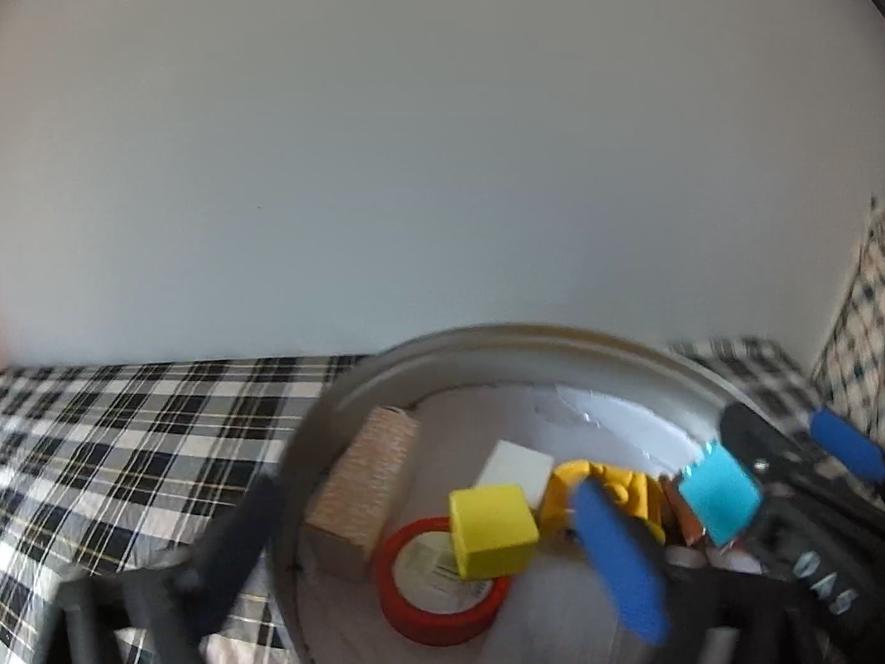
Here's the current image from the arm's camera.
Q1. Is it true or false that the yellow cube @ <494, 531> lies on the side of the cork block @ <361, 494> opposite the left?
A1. True

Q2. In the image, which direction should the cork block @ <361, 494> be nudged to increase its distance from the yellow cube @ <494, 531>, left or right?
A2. Left

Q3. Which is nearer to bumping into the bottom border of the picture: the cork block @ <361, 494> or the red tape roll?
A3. The red tape roll

